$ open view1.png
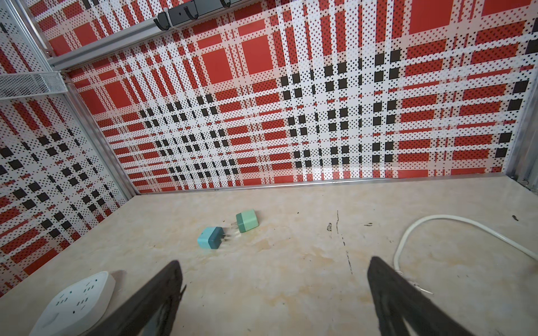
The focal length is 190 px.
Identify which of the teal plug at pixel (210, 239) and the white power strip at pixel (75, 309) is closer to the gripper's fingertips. The teal plug.
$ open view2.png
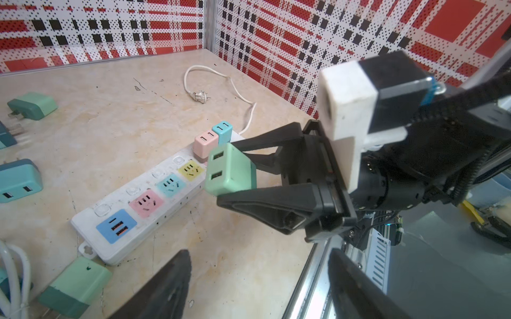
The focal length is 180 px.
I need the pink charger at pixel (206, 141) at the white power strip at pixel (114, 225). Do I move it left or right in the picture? Left.
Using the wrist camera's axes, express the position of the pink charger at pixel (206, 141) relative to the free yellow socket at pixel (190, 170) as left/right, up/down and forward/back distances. Right by 1 inch / up by 2 inches / back by 0 inches.
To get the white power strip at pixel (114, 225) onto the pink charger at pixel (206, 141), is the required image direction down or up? Up.
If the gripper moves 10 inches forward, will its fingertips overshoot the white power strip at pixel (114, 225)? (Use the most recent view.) Yes.
